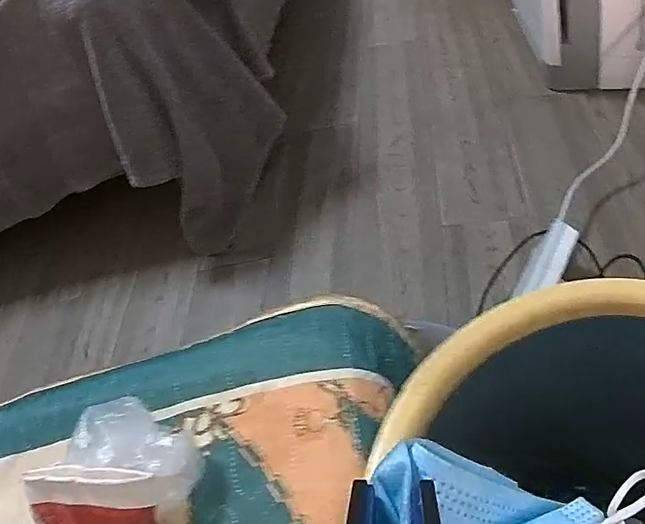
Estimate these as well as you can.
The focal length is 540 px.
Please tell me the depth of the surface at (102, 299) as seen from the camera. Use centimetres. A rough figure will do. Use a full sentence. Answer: The surface at (102, 299) is at a depth of 83 cm.
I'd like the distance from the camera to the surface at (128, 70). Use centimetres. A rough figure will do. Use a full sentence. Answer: The estimated depth of the surface at (128, 70) from the camera is 62 cm.
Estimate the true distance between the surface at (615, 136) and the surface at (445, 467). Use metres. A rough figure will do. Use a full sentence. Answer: From the surface at (615, 136) to the surface at (445, 467) it is 0.78 m.
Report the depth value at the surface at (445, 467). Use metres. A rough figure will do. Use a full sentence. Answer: From the viewpoint of this photo, the surface at (445, 467) is 0.13 m away.
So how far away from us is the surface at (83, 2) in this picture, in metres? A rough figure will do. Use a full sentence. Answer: The surface at (83, 2) appears at a camera distance of 0.56 m.
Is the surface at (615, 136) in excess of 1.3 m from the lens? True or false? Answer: False.
